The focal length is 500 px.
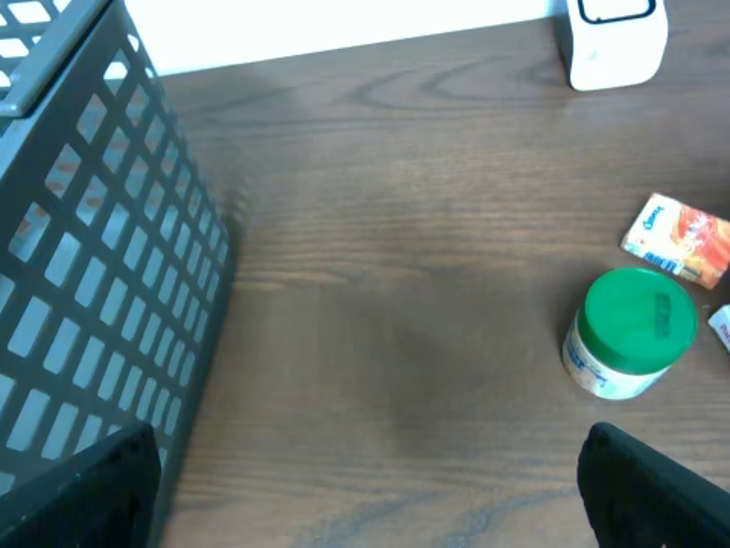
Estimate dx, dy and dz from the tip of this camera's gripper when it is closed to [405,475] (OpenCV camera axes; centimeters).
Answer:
(3.0, 11.4, 26.6)

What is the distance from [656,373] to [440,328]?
0.161m

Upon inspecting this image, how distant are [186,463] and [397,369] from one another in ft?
0.609

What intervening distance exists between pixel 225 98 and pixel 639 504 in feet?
2.086

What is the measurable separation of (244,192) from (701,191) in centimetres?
44.1

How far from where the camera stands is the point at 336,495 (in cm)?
36.3

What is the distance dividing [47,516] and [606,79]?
1.890 ft

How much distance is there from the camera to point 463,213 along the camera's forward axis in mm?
469

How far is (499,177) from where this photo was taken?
48.3cm

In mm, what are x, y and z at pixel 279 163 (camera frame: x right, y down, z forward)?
(-94, -121, 543)

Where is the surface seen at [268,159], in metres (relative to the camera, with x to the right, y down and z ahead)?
(-0.107, -0.127, 0.548)

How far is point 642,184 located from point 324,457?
1.215 ft

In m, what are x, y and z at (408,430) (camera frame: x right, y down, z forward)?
(0.033, 0.120, 0.378)

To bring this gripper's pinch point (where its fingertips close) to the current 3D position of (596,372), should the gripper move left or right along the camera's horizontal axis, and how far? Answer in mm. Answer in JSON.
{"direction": "right", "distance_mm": 157}

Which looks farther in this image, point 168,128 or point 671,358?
point 168,128

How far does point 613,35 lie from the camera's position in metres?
0.469

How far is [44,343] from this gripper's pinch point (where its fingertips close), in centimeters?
20.1

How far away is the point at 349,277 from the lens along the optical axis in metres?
0.455

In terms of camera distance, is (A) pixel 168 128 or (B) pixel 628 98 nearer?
(A) pixel 168 128

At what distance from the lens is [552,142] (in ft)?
1.620

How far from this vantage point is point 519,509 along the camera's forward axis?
33.9 cm

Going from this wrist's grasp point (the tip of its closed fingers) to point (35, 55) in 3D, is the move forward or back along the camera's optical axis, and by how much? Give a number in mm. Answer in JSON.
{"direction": "forward", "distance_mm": 112}

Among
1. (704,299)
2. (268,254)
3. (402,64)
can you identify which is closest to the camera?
(704,299)

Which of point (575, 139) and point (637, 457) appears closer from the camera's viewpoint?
point (637, 457)

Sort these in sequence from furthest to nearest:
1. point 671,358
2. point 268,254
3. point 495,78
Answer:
point 495,78, point 268,254, point 671,358

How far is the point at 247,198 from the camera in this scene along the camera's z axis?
525mm

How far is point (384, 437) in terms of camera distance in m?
0.378
